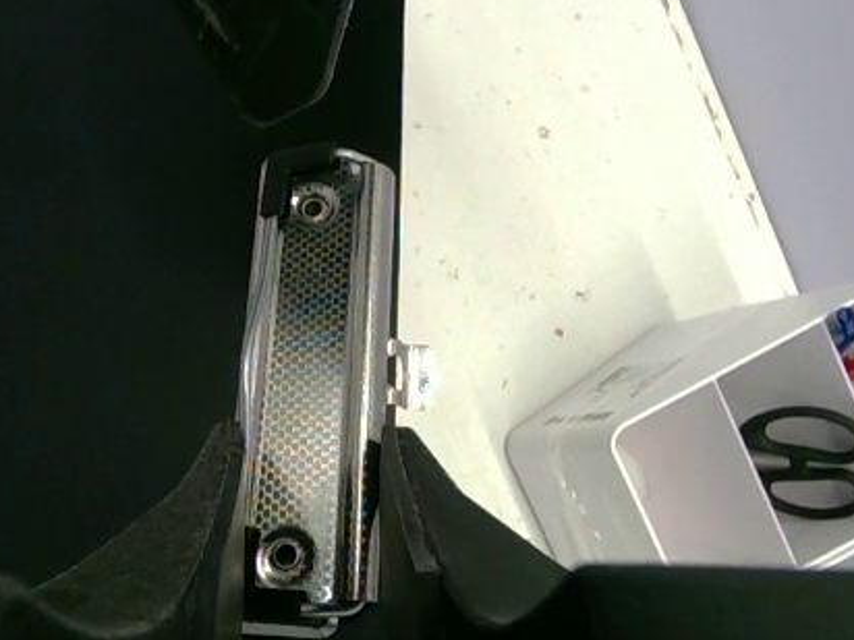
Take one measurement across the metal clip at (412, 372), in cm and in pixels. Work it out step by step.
Physical span ≈ 1.2 cm
Edge pixels: (412, 344), (412, 409)
Span in pixels = 409 − 344 = 65 px
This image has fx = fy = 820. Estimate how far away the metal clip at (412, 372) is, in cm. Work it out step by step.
Distance from the camera = focal length × physical span / span in pixels = 820 × 1.2 / 65 = 15.1 cm
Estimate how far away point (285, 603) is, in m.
0.136
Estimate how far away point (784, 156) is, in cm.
50.1
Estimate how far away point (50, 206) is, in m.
0.187
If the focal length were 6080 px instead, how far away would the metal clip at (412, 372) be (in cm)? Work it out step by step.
Distance from the camera = focal length × physical span / span in pixels = 6080 × 1.2 / 65 = 112.2 cm
